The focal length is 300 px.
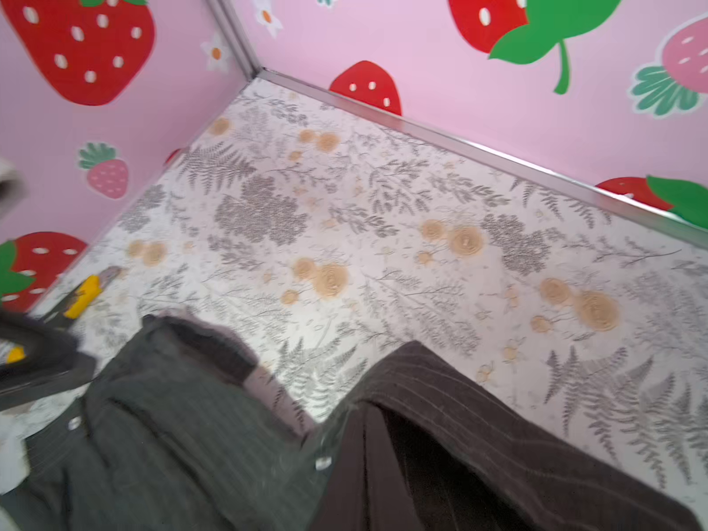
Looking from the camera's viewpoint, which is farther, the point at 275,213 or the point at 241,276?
the point at 275,213

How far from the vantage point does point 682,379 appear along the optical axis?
0.26 metres

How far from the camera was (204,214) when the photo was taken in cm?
46.8

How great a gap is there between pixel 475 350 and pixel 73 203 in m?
0.64

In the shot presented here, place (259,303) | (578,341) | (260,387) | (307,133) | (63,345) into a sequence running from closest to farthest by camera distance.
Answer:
1. (63,345)
2. (578,341)
3. (260,387)
4. (259,303)
5. (307,133)

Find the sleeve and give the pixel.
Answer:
(474, 437)

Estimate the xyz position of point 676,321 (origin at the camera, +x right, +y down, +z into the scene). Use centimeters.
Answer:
(31.7, 5.2, 28.0)

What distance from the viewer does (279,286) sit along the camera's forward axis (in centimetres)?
39.1

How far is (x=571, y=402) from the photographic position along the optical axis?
0.903 ft

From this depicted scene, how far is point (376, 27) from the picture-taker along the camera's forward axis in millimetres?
390

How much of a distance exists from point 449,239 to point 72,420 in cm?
48.3

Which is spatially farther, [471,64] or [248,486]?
[471,64]

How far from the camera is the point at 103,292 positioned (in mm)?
448

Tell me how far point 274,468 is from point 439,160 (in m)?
0.40

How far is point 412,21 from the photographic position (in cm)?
35.5

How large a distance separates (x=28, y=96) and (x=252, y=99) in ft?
0.97

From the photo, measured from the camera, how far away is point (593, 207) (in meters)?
0.34

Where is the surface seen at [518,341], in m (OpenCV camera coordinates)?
(0.172, 0.074, 0.305)
